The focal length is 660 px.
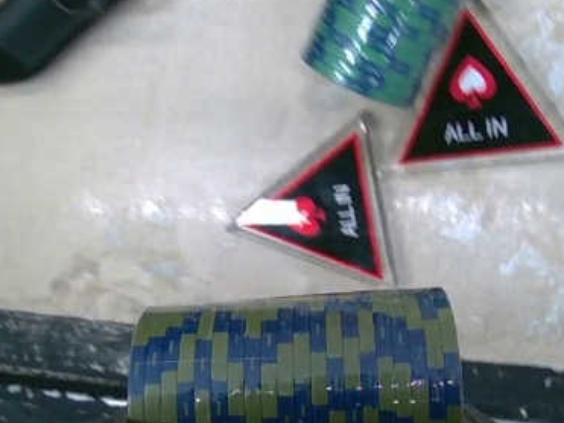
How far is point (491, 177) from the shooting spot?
9.29 inches

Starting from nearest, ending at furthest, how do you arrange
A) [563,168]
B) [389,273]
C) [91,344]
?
[563,168]
[389,273]
[91,344]

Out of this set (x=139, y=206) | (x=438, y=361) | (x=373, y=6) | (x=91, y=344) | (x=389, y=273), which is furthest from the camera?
(x=91, y=344)

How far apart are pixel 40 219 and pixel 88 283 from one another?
3.4cm

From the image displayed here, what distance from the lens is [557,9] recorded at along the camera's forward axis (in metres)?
0.213

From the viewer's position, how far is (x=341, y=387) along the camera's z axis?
0.415 ft

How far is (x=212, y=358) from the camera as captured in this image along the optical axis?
0.130 m

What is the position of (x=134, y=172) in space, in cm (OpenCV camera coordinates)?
(-5.9, -1.5, 27.1)

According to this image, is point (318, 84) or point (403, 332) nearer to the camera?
point (403, 332)

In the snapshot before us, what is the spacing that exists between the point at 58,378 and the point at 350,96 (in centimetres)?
19.9

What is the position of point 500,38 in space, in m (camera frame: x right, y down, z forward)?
(0.072, -0.057, 0.218)

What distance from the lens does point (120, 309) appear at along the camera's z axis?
0.296 metres

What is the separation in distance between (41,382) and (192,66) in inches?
6.99

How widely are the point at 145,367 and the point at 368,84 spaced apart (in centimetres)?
10.9

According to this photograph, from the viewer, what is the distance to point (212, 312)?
5.62 inches

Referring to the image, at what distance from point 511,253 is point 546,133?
0.158ft

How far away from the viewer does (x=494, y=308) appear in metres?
0.253

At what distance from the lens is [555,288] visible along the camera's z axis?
24.4 centimetres

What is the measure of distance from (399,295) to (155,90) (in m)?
0.152

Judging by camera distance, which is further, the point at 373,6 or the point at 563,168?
the point at 563,168

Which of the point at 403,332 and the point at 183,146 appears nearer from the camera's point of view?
the point at 403,332

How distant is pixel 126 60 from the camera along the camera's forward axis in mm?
256

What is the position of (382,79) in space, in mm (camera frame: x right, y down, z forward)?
(30, -39, 198)
